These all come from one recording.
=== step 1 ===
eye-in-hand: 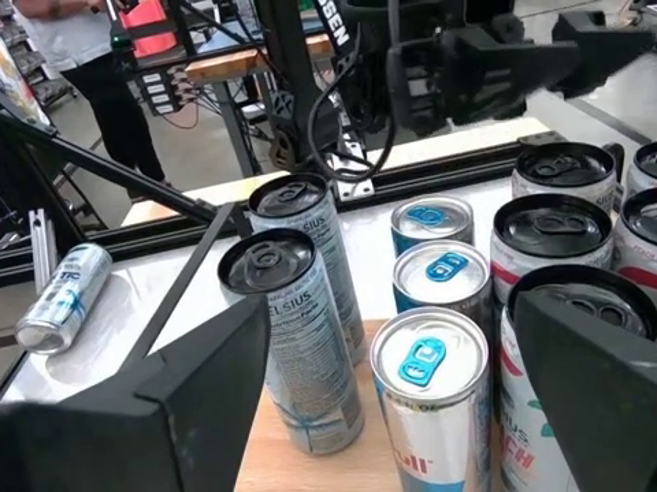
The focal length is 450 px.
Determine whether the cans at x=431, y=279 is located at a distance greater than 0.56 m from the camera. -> No
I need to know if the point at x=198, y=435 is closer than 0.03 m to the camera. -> No
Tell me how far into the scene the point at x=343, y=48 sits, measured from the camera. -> 0.441 m
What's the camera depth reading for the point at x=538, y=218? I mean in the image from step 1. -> 0.224 m
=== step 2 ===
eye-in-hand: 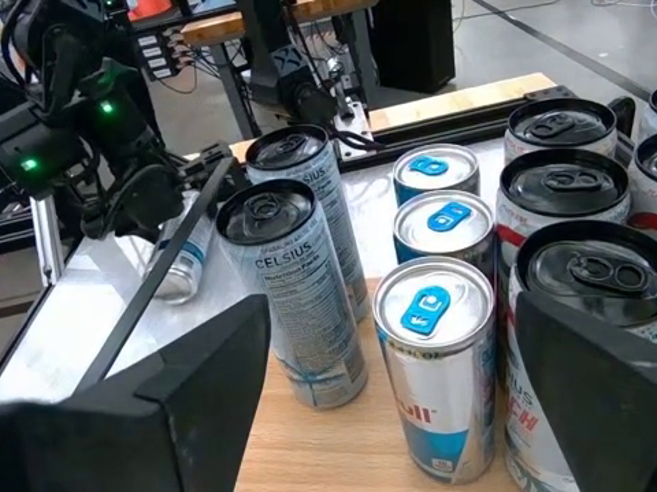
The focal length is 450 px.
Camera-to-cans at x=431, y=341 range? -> 0.178 m
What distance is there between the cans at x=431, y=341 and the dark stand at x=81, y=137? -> 0.399 m
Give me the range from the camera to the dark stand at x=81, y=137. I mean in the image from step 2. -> 0.431 m
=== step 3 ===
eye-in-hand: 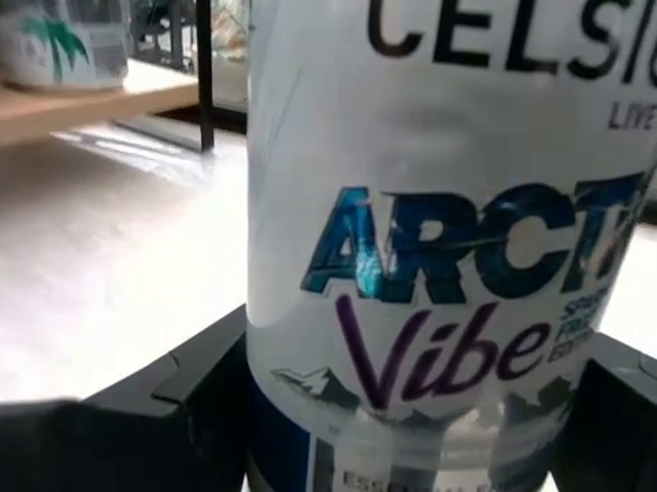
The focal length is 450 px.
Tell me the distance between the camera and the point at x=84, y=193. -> 0.241 m
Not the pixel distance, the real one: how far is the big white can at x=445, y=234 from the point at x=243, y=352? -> 0.042 m
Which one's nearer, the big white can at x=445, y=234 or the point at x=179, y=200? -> The big white can at x=445, y=234
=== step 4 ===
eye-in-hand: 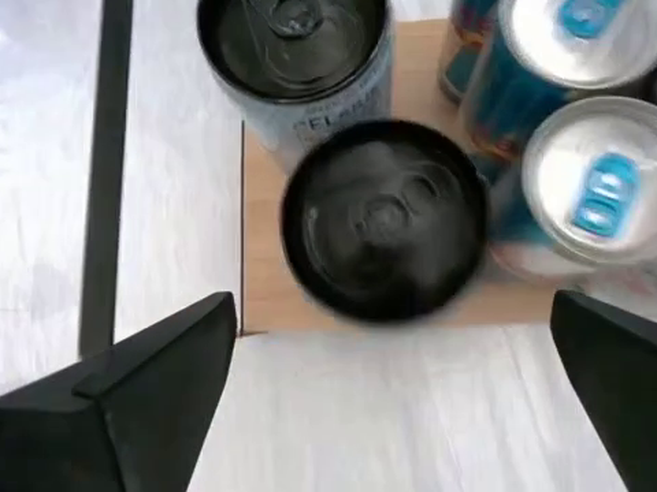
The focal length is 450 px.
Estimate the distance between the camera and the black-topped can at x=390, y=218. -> 0.115 m
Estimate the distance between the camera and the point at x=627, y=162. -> 0.127 m
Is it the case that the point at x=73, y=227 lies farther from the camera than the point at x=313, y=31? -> Yes
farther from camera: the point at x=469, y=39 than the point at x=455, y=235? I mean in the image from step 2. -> Yes
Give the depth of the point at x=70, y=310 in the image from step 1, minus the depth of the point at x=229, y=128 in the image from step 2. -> -2.091 m
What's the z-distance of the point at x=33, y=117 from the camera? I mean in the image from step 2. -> 0.406 m
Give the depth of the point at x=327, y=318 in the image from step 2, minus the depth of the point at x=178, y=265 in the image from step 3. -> 0.063 m
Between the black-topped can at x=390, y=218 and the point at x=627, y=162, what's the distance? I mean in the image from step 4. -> 0.077 m
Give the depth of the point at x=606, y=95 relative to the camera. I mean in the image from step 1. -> 2.467 m
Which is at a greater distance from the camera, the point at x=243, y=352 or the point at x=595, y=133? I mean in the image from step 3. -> The point at x=243, y=352
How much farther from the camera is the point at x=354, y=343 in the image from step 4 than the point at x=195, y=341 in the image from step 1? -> 0.226 m
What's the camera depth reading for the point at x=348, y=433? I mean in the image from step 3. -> 0.061 m
